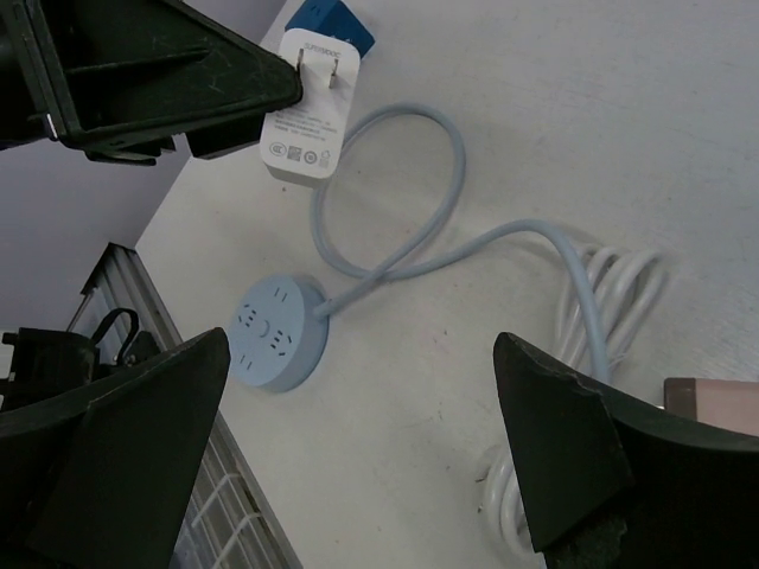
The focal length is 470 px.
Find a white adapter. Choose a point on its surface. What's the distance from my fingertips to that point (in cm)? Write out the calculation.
Where the fingertips would meet: pixel (360, 343), depth ≈ 14.9 cm
White adapter: pixel (301, 136), depth ≈ 18.0 cm
Forward = object depth - fingertip depth = 18.0 - 14.9 = 3.1 cm
Right of the fingertips ≈ -2.4 cm
Down from the fingertips ≈ -7.6 cm
Distance = √(forward² + right² + down²) = √(3.1² + (-2.4)² + (-7.6)²) = 8.6 cm
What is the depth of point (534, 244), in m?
0.307
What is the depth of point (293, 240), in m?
0.464
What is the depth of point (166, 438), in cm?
10.9
